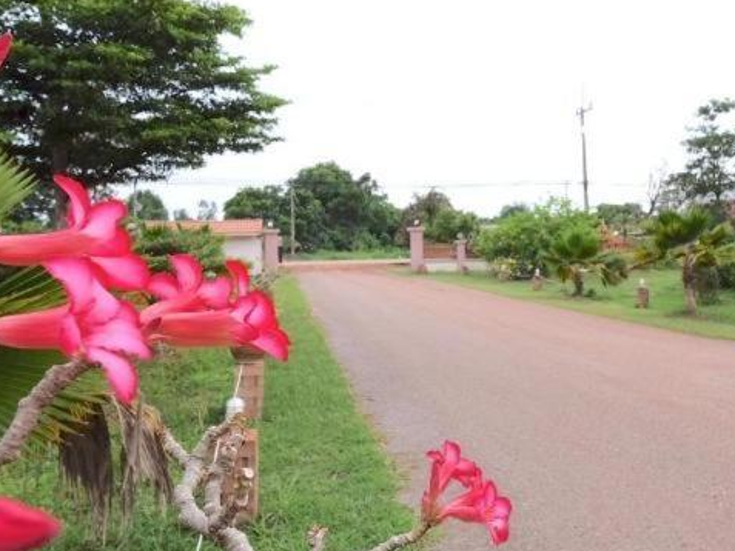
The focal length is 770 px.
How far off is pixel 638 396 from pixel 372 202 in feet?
153

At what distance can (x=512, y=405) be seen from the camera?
6950mm

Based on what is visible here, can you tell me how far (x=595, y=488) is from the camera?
457cm

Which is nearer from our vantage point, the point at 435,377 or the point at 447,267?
the point at 435,377

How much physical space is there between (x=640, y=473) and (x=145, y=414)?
3759 millimetres

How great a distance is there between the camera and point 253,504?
3.87 m

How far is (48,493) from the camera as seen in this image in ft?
15.3

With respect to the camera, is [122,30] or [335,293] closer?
[122,30]

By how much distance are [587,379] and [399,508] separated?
4322mm

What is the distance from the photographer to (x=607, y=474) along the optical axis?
482cm

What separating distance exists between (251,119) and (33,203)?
2990 millimetres

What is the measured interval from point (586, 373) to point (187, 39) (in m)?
5.44

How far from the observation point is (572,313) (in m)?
15.1

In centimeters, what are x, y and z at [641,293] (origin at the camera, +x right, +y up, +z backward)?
(593, -39, -1580)

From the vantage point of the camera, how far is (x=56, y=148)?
8.27 m

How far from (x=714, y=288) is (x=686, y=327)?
4.80m

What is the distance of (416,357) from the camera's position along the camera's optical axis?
10.00 m

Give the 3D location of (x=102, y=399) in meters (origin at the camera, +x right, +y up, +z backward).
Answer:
(-0.82, -0.39, -2.61)

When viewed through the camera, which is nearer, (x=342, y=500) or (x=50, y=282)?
(x=50, y=282)

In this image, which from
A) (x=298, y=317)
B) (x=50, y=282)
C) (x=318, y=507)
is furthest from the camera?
(x=298, y=317)

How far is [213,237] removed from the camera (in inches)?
389

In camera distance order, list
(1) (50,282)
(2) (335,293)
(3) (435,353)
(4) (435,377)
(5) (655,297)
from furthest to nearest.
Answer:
(2) (335,293) > (5) (655,297) > (3) (435,353) > (4) (435,377) > (1) (50,282)

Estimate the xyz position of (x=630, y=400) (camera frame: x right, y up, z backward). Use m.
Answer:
(2.46, -1.17, -6.88)
